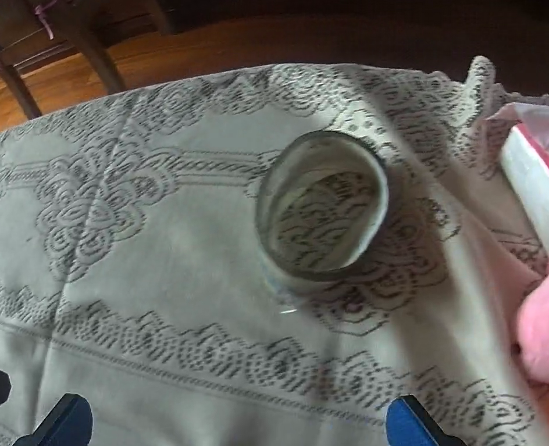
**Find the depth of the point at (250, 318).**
21.9 cm.

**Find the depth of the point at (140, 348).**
22.2 cm.

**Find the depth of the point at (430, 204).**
20.4 cm.

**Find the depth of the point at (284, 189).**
22.9 cm.

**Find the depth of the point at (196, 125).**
29.9 cm.

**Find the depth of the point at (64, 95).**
116.4 cm.

